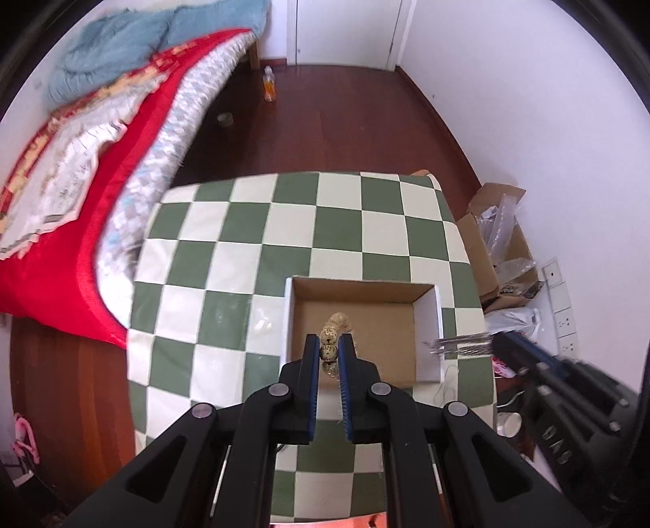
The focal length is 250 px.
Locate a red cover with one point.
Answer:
(105,215)

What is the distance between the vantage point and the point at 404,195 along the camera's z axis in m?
0.43

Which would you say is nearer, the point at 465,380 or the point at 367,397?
the point at 367,397

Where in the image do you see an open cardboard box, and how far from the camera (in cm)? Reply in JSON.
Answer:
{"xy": [427, 325], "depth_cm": 29.7}

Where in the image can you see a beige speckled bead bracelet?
(330,337)

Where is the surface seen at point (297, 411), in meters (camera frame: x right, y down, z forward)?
(-0.009, 0.043, 0.069)

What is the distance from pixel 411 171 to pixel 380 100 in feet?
2.38

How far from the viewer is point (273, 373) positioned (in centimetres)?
29.9

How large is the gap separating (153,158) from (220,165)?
2.078 feet

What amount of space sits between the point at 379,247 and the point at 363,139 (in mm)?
1005

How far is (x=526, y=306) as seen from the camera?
27.36 inches

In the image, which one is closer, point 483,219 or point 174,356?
point 174,356

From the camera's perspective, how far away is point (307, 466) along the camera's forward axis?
0.829 feet

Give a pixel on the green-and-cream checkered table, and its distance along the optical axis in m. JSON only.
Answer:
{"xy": [244, 244], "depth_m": 0.366}

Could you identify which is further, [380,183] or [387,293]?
[380,183]

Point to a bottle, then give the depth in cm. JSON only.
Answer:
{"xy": [269, 85], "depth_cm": 116.4}

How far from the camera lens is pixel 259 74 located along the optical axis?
142.9 centimetres

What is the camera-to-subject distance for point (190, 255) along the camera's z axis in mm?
352

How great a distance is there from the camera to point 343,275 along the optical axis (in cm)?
35.8

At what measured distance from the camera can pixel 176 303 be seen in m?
0.32

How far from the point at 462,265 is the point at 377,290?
0.19 metres

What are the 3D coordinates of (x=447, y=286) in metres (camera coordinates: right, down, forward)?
(0.192, 0.018, 0.364)
